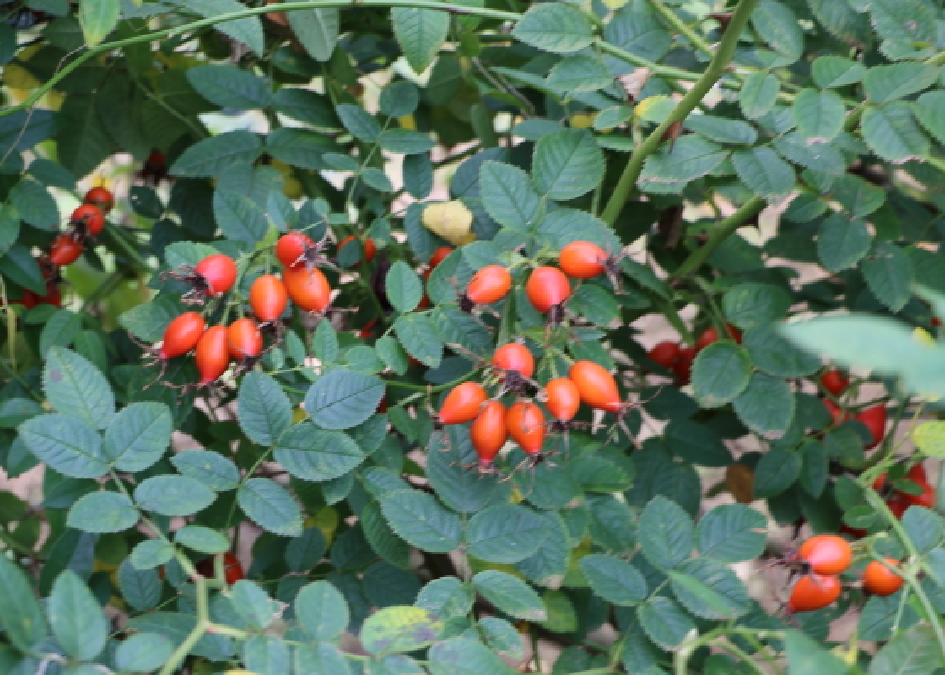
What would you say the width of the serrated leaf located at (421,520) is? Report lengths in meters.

approx. 0.015 m

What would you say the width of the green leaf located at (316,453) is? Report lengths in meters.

approx. 0.015 m

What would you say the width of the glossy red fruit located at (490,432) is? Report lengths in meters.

approx. 0.011 m

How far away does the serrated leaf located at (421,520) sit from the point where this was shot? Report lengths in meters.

approx. 0.408 m

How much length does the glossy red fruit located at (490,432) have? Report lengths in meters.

approx. 0.019 m

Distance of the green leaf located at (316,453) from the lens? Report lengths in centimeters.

approx. 40.4 cm

